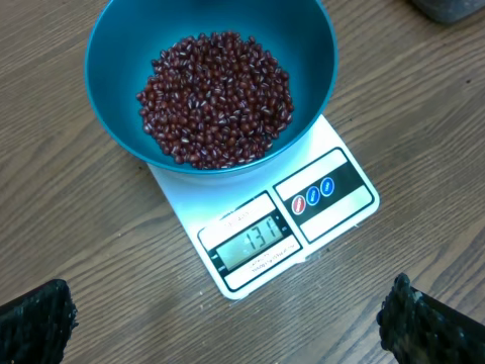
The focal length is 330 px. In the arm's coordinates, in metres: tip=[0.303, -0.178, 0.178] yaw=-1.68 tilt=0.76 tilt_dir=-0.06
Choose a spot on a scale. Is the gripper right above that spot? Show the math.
Scale: at (314, 218)
Going straight down, the gripper lands at: (240, 289)
Error right in the picture ≈ 0.060 m
Error up in the picture ≈ 0.056 m
Picture right, in the arm's axes = (cos(yaw), sin(yaw)) = (cos(-1.68), sin(-1.68)) = (-0.109, -0.994)
Picture up, in the arm's axes = (-sin(yaw), cos(yaw)) = (0.994, -0.109)
Move = error right · picture right + error up · picture up = 0.060 · (-0.109, -0.994) + 0.056 · (0.994, -0.109) = (0.049, -0.066) m
Target = tip + move = (0.303, -0.178) + (0.049, -0.066) = (0.352, -0.244) m
Length of the move = √(0.049² + (-0.066)²) = 0.082 m
Lined up (within 0.02 m)? 0.082 ≥ 0.02, so no
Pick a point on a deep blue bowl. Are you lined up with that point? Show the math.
Deep blue bowl: at (111, 91)
Going straight down, the gripper lands at: (240, 289)
Error right in the picture ≈ -0.094 m
Error up in the picture ≈ 0.138 m
Picture right, in the arm's axes = (cos(yaw), sin(yaw)) = (cos(-1.68), sin(-1.68)) = (-0.109, -0.994)
Picture up, in the arm's axes = (-sin(yaw), cos(yaw)) = (0.994, -0.109)
Move = error right · picture right + error up · picture up = -0.094 · (-0.109, -0.994) + 0.138 · (0.994, -0.109) = (0.147, 0.078) m
Target = tip + move = (0.303, -0.178) + (0.147, 0.078) = (0.450, -0.100) m
Length of the move = √(0.147² + 0.078²) = 0.166 m
Lined up (within 0.02 m)? 0.166 ≥ 0.02, so no
